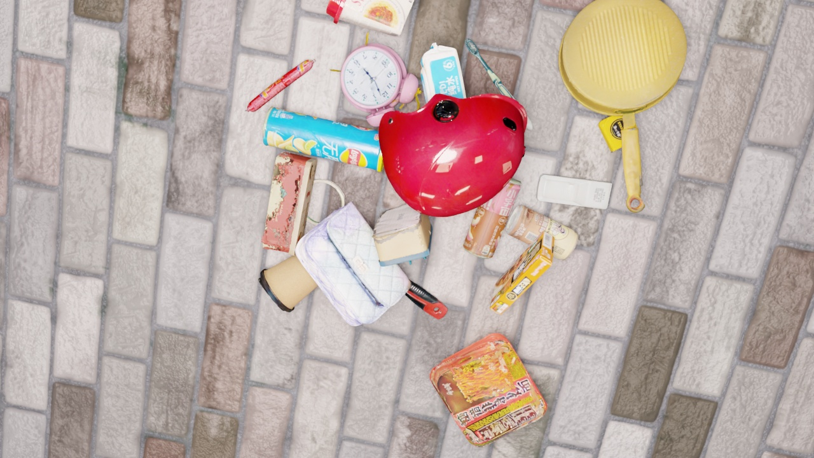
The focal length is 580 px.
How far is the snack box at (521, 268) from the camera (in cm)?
100.8
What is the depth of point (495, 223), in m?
1.001
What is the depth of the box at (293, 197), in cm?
101.6
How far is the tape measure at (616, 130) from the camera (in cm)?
100.0
